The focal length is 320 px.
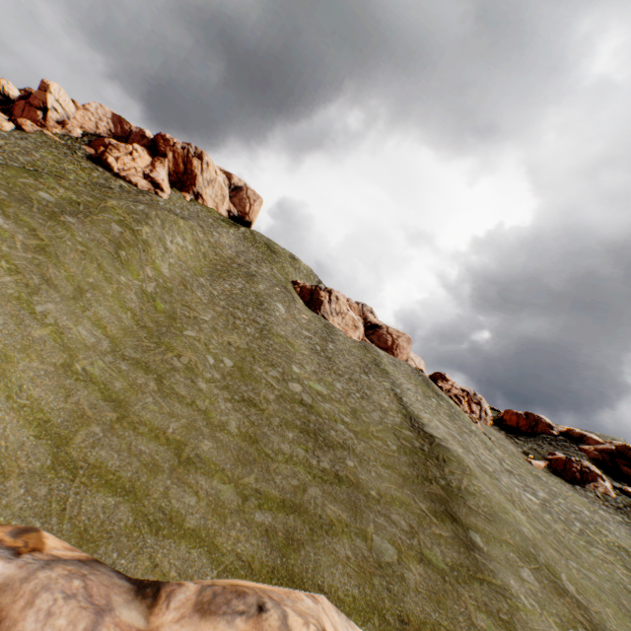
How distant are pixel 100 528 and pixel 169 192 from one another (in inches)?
2446

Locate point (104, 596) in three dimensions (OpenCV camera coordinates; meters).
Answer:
(-3.80, 5.06, 5.68)

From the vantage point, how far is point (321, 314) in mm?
54000

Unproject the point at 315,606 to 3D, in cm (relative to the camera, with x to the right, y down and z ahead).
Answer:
(1, 757, 820)

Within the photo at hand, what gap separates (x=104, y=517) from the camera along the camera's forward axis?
9.27 metres

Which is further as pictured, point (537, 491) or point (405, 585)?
point (537, 491)

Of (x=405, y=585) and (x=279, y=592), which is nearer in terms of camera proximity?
(x=279, y=592)

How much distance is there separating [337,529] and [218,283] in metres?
28.7

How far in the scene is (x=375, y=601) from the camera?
439 inches

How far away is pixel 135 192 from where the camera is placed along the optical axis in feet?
170

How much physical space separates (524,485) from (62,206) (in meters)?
47.0

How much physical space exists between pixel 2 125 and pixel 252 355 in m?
48.8

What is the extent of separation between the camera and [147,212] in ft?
103

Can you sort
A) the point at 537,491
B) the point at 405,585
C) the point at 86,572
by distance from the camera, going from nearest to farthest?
the point at 86,572
the point at 405,585
the point at 537,491

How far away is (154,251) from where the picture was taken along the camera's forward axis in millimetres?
27422

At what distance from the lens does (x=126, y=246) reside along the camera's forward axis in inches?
964

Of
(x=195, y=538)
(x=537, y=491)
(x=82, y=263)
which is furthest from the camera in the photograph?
(x=537, y=491)

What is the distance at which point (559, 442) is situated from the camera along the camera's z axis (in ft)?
165

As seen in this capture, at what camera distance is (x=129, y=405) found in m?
13.9

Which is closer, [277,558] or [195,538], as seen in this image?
[195,538]

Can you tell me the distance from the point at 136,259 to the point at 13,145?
111ft

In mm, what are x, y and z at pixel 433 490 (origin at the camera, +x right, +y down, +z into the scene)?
(7270, 10799, 19469)

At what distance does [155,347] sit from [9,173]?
16.6 meters
